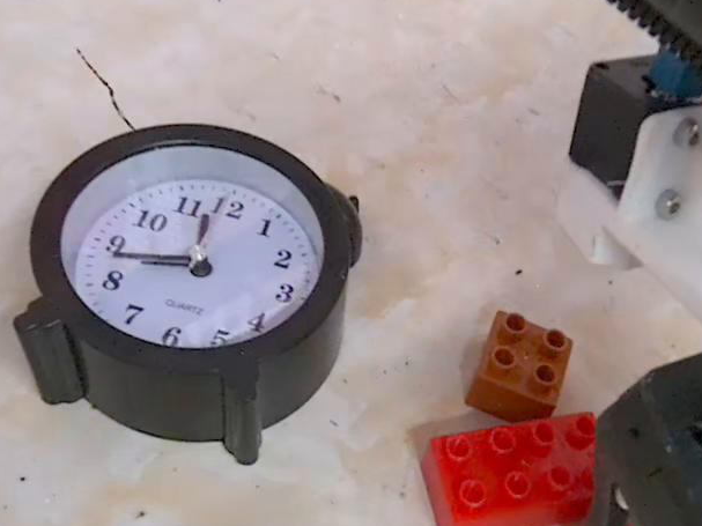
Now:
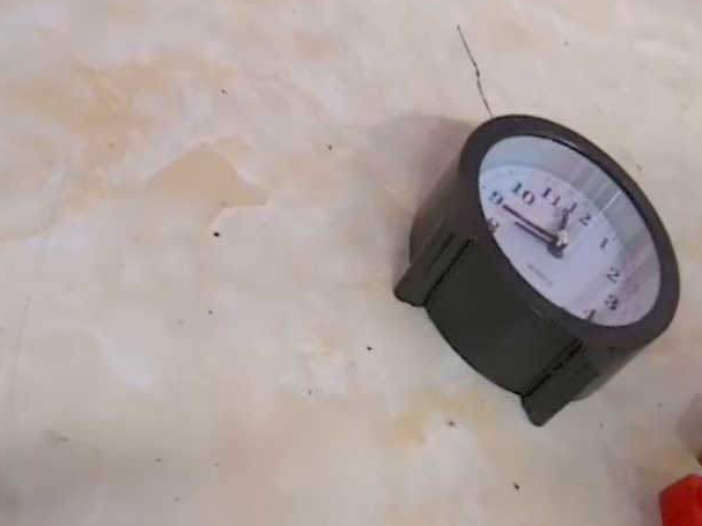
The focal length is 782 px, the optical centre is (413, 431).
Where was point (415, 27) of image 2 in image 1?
[24, 78]
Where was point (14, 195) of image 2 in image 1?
out of view
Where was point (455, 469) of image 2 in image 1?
out of view
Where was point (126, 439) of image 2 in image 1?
out of view
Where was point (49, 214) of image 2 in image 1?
out of view
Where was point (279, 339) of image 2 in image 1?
out of view
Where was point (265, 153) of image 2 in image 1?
out of view
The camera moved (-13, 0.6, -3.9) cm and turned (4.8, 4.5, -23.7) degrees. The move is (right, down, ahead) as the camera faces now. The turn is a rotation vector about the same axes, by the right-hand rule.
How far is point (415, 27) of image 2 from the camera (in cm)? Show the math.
In image 1: (24, 78)
Lens distortion: small, but non-square pixels can throw off triangulation
Estimated depth ≈ 38.1 cm
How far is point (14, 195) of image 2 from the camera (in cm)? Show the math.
In image 1: out of view, so can't triangulate
Estimated depth ≈ 24.5 cm
